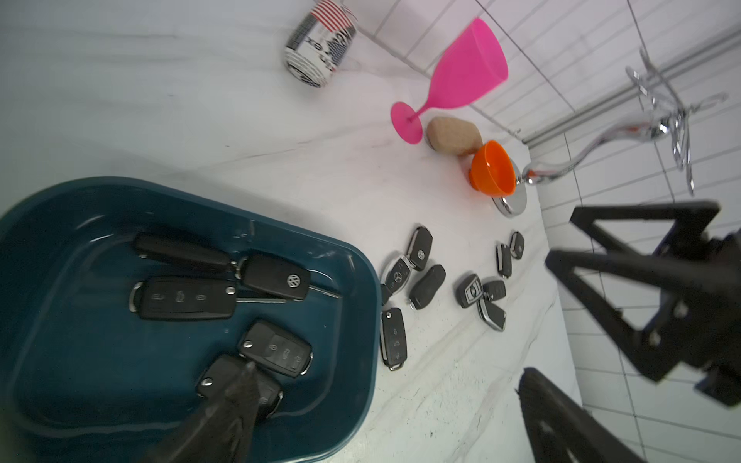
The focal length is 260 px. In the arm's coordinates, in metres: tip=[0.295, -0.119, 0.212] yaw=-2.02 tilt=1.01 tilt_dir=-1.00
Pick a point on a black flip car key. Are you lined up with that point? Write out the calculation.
Black flip car key: pixel (274, 348)
Where the gripper would land, going straight down: (251, 350)
Error right in the image ≈ 0.018 m
Error up in the image ≈ 0.001 m
Image right, in the arm's axes = (cos(yaw), sin(yaw)) = (cos(-2.02), sin(-2.02)) = (-0.434, -0.901)
Image up, in the arm's axes = (-sin(yaw), cos(yaw)) = (0.901, -0.434)
Move = error right × image right + error up × image up = 0.018 × (-0.434, -0.901) + 0.001 × (0.901, -0.434) = (-0.007, -0.017) m
New position = tip + move = (0.295, -0.119) + (-0.007, -0.017) = (0.288, -0.136) m
Length of the move = √((-0.007)² + (-0.017)²) = 0.018 m
Lined up (within 0.02 m)? 0.018 < 0.02, so yes
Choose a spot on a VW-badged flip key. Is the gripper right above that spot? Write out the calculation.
VW-badged flip key: pixel (420, 246)
Where the gripper would land, going straight down: (251, 350)
Error right in the image ≈ 0.222 m
Error up in the image ≈ 0.128 m
Image right, in the arm's axes = (cos(yaw), sin(yaw)) = (cos(-2.02), sin(-2.02)) = (-0.434, -0.901)
Image up, in the arm's axes = (-sin(yaw), cos(yaw)) = (0.901, -0.434)
Move = error right × image right + error up × image up = 0.222 × (-0.434, -0.901) + 0.128 × (0.901, -0.434) = (0.019, -0.256) m
New position = tip + move = (0.295, -0.119) + (0.019, -0.256) = (0.314, -0.375) m
Length of the move = √(0.019² + (-0.256)²) = 0.257 m
Lined up (within 0.02 m)? 0.257 ≥ 0.02, so no
